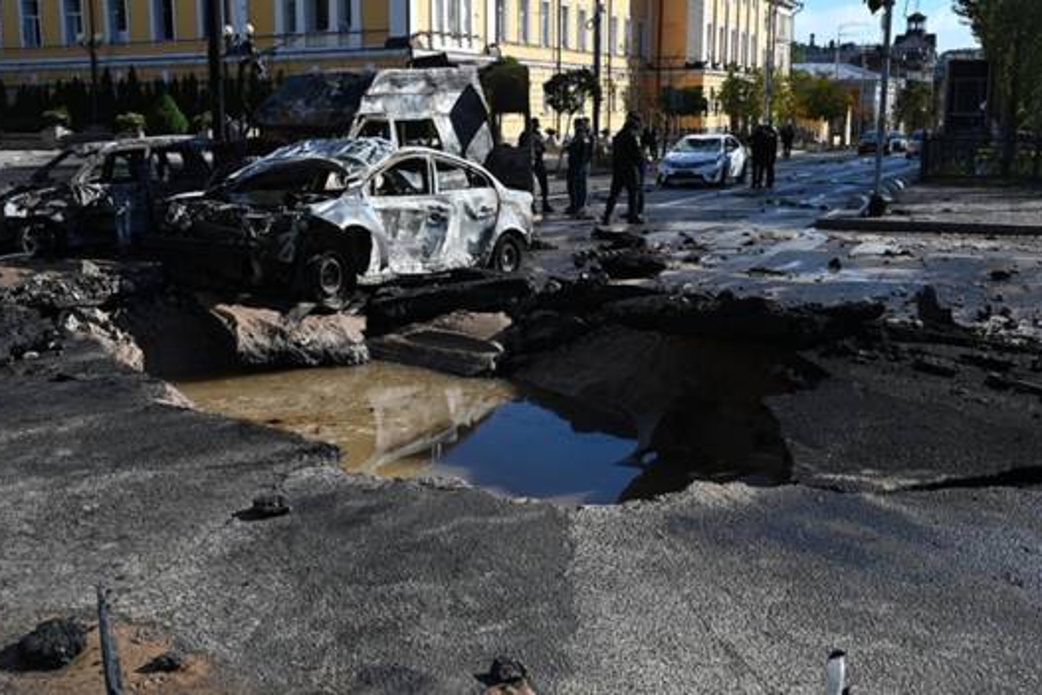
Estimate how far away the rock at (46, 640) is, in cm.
420.9
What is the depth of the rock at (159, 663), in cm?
414.5
